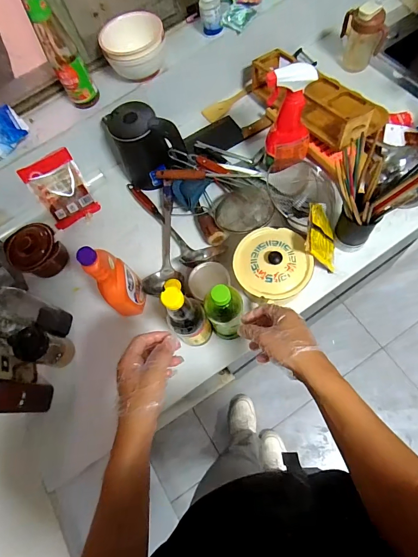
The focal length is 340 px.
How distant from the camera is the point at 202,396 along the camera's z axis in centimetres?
143.9

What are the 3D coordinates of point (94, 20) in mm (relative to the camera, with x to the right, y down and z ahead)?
(-255, -578, 753)

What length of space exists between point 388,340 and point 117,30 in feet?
4.681

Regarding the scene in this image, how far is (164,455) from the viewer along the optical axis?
1.365 metres

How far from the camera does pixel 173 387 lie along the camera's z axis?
2.189 ft

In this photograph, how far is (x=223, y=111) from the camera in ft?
3.084

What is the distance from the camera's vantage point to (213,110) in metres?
0.924

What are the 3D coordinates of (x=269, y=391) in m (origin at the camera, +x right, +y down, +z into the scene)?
(0.257, 0.479, 1.426)

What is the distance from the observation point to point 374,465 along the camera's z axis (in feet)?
1.157

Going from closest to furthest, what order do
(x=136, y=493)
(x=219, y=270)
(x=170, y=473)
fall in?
(x=136, y=493)
(x=219, y=270)
(x=170, y=473)

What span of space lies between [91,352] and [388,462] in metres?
0.605

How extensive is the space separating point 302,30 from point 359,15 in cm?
18.1

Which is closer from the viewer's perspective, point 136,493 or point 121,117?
point 136,493

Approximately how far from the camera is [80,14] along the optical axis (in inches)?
28.78

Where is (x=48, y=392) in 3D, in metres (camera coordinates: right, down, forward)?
(-0.327, 0.232, 0.684)

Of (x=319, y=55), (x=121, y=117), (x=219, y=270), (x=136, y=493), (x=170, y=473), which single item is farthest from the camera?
(x=170, y=473)

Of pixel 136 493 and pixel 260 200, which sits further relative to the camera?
pixel 260 200

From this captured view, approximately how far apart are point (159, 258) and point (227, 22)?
1.931 ft

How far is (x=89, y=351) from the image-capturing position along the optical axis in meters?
0.752

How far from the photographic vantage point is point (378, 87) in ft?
3.054

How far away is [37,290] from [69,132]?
15.16 inches

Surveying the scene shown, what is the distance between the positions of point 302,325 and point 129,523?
315mm

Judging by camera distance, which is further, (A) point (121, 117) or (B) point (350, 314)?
(B) point (350, 314)
